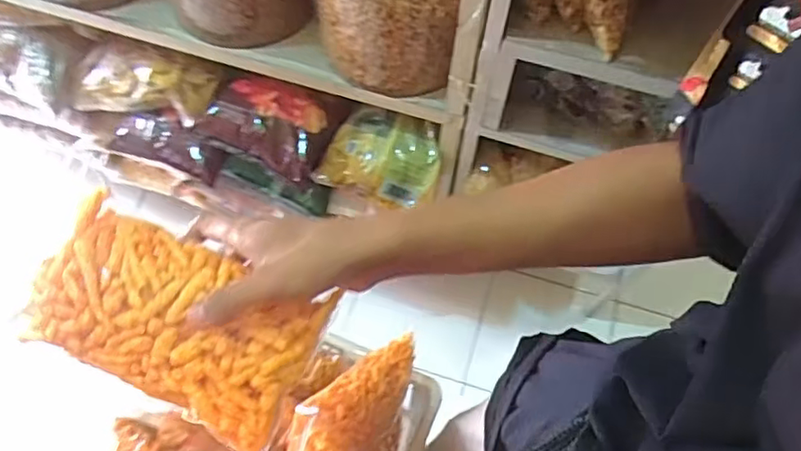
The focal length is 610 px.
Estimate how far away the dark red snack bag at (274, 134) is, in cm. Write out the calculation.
Endpoints: (217, 92), (328, 144)
Real size ≈ 20.7 cm
Size in pixels = √((328 - 217)² + (144 - 92)²) = 123 px
Depth = focal length · real size / size in pixels = 610 · 20.7 / 123 = 102.7 cm
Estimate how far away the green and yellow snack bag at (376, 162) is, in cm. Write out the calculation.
Endpoints: (330, 141), (438, 175)
Real size ≈ 19.4 cm
Size in pixels = √((438 - 330)² + (175 - 141)²) = 113 px
Depth = focal length · real size / size in pixels = 610 · 19.4 / 113 = 104.7 cm
